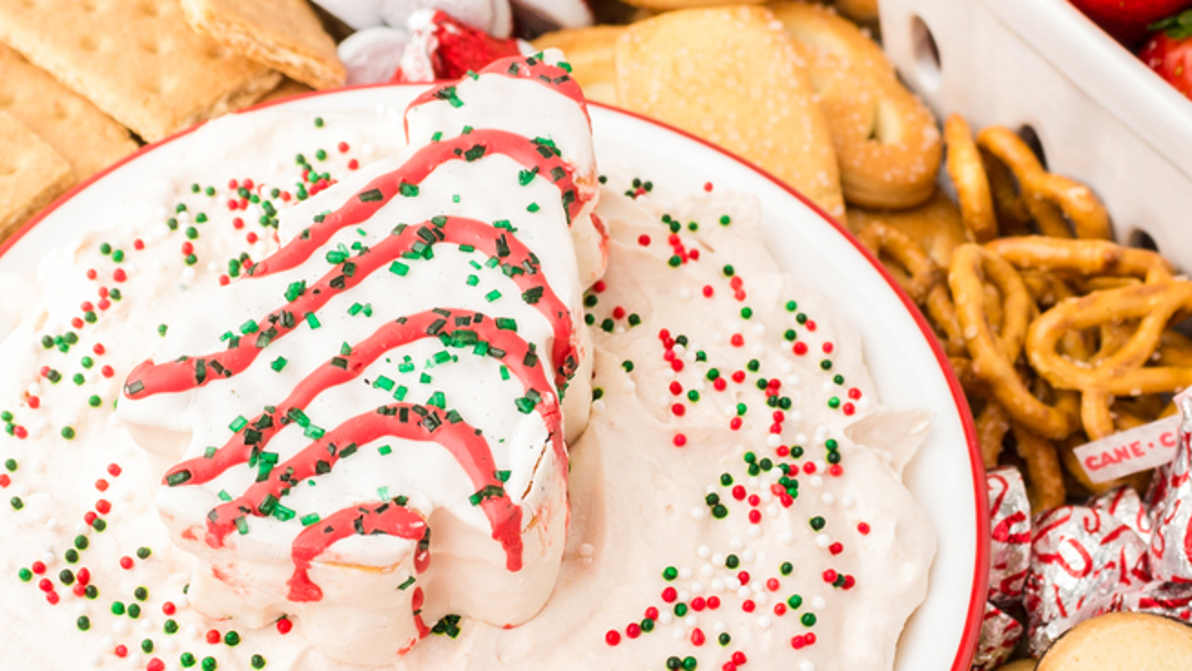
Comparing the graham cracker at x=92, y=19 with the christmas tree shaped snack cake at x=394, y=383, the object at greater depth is the graham cracker.
